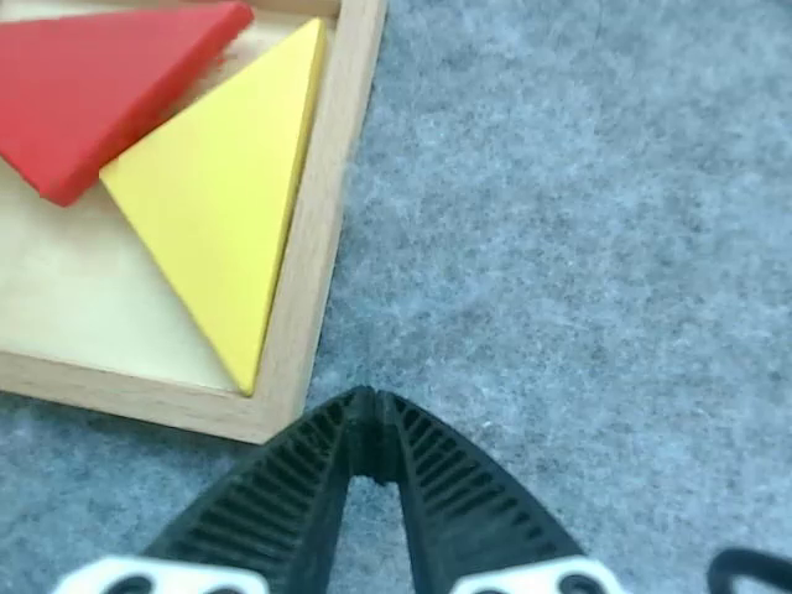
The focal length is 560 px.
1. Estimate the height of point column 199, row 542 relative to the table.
Its height is 56 millimeters.
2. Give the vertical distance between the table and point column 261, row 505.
It's 48 millimeters up.
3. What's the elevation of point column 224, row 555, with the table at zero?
Its height is 57 millimeters.
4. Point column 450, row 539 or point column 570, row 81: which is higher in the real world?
It's point column 450, row 539.
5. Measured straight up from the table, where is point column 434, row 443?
It's 31 millimeters up.
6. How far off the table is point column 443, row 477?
It's 39 millimeters up.
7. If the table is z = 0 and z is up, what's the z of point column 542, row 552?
It's 53 millimeters up.
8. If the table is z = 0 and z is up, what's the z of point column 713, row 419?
Its height is 0 millimeters.
